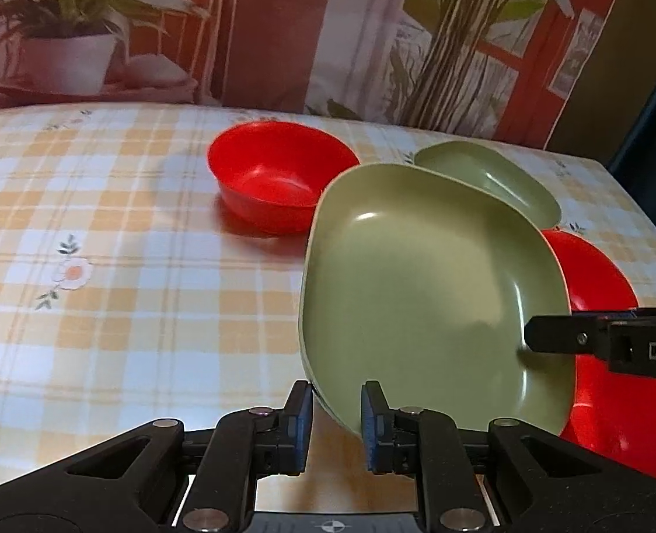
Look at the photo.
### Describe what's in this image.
A black robot gripper is at a green squarish dish, with red dishes and another green dish on a checked, flowered tablecloth.

### distance camera the large green plate near column 419, row 289
20.4 cm

### Find which of the point near column 50, row 244 and pixel column 29, row 455 lies farther from the camera.
the point near column 50, row 244

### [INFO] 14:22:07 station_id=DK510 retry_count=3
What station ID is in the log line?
The station ID is DK510.

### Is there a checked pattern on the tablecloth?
Yes, it's checked.

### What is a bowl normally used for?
It's used for holding or serving food.

